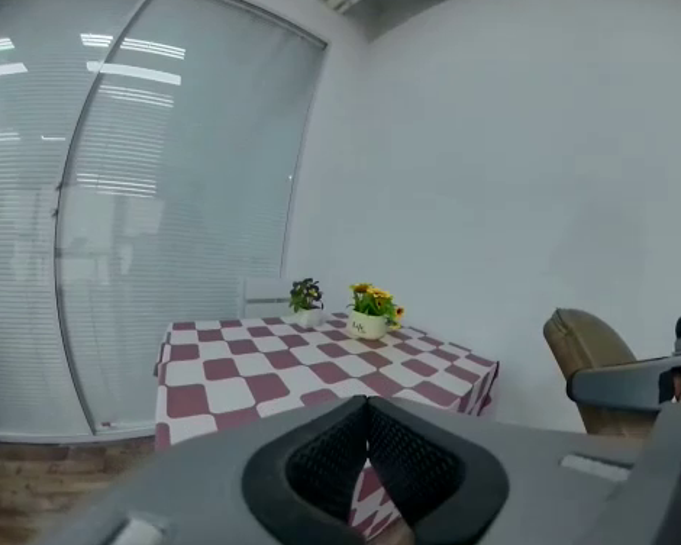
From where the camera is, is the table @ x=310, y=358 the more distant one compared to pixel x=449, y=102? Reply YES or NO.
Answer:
NO
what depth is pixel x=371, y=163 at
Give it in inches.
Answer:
Maybe 38.9 in.
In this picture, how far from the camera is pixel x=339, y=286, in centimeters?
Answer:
The camera is 109.4 cm from pixel x=339, y=286.
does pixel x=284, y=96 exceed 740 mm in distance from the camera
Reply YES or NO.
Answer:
YES
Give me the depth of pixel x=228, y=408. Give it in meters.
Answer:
Depth: 0.286 m.
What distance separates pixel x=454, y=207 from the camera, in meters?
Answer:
0.720 m.
